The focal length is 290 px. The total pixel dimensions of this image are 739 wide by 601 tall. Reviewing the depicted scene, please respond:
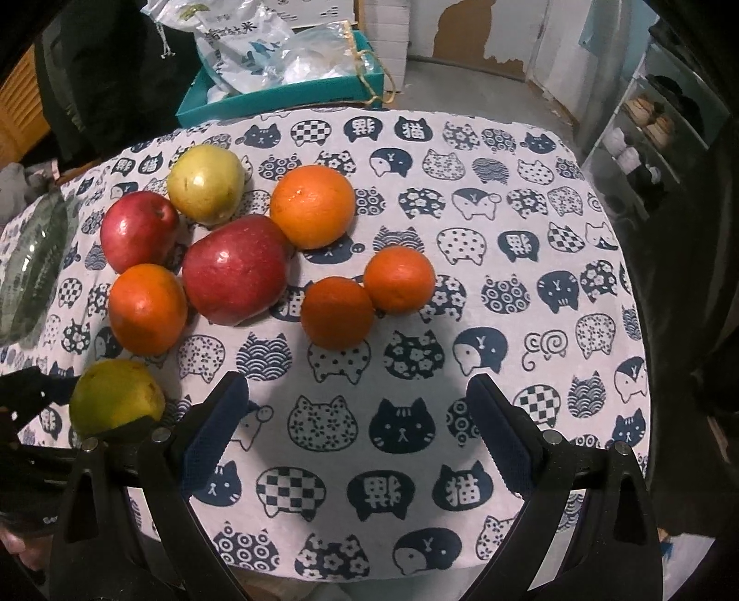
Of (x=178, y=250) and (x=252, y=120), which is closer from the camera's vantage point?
(x=178, y=250)

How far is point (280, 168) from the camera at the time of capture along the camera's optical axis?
0.800 feet

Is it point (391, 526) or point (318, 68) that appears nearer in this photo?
point (391, 526)

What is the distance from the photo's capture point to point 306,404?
16.7cm

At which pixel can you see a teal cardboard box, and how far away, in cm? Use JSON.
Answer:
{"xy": [287, 94], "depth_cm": 34.7}

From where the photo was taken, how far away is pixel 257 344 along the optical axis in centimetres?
19.0

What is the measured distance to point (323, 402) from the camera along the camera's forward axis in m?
0.17

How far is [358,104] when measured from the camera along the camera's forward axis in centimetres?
38.2

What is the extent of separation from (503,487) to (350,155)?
0.30m

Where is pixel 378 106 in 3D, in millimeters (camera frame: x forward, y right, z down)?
(397, 35, -320)

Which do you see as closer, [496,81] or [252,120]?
[252,120]

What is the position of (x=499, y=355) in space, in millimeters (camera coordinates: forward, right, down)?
(179, 99, 40)

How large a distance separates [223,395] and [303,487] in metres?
0.09

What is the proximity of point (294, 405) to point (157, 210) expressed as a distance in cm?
17.8

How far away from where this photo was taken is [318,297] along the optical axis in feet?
0.54

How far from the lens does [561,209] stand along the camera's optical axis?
0.21 meters

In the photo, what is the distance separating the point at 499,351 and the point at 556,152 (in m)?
0.24

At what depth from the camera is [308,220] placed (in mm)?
180

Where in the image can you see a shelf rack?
[647, 124]
